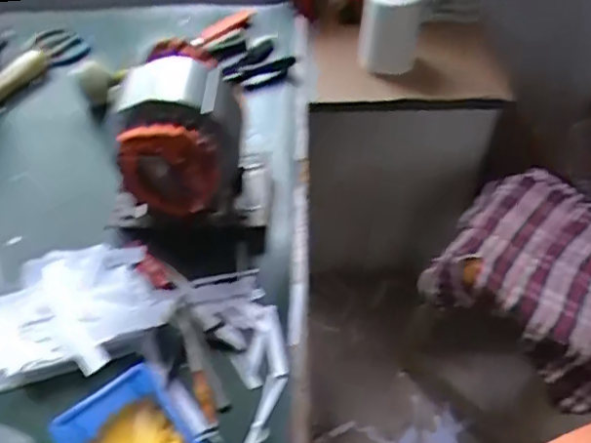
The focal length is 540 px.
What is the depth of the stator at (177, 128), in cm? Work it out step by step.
Endpoints: (177, 40), (177, 216)
Actual size ≈ 19.9 cm
Size in the image = 216 − 40 = 176 px
Depth = focal length × actual size / size in the image = 540 × 19.9 / 176 = 61.1 cm
